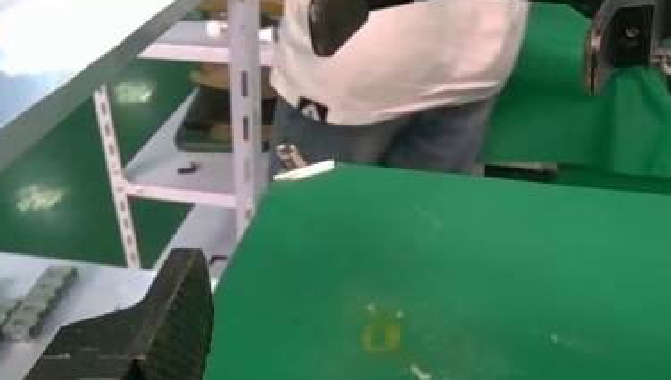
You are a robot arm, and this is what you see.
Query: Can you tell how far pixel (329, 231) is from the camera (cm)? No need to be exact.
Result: Approx. 83 cm
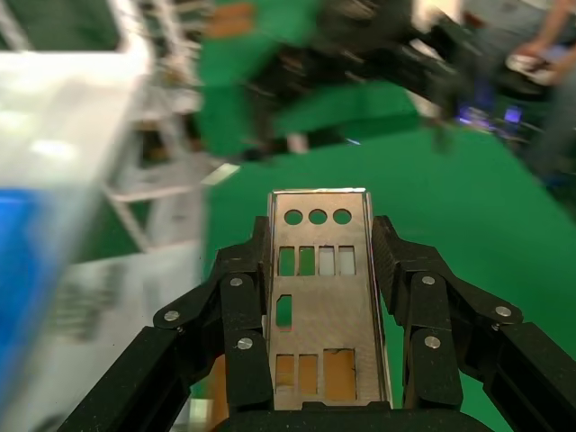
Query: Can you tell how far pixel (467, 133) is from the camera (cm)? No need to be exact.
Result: Approx. 83 cm
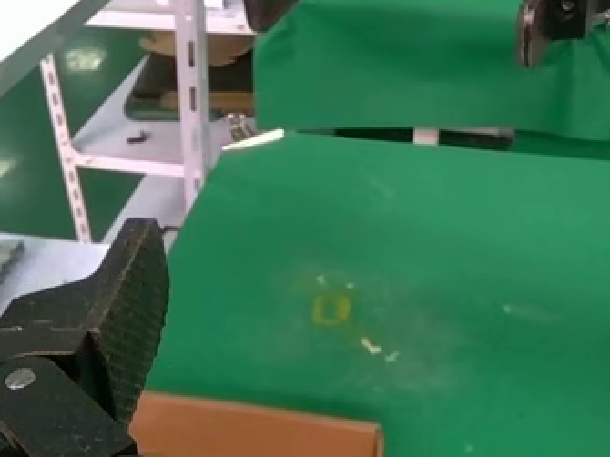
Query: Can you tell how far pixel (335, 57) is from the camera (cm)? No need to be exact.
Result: Approx. 142 cm
